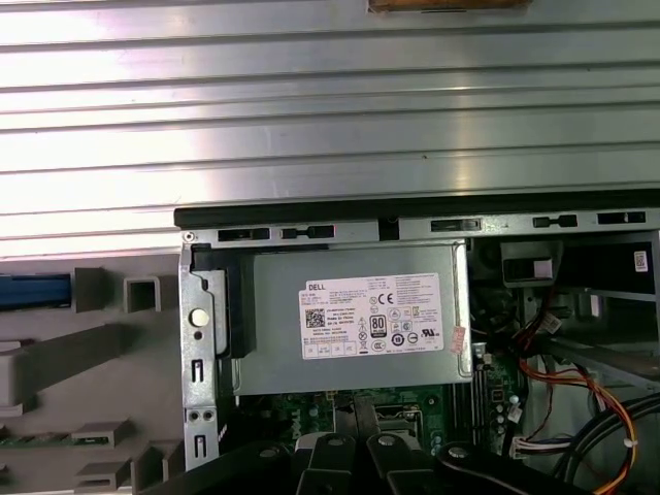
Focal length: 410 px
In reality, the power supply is 7.5 centimetres wide.
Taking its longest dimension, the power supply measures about 11.6 centimetres.
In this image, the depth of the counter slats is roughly 38.6 centimetres.
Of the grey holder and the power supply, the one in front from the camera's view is the power supply.
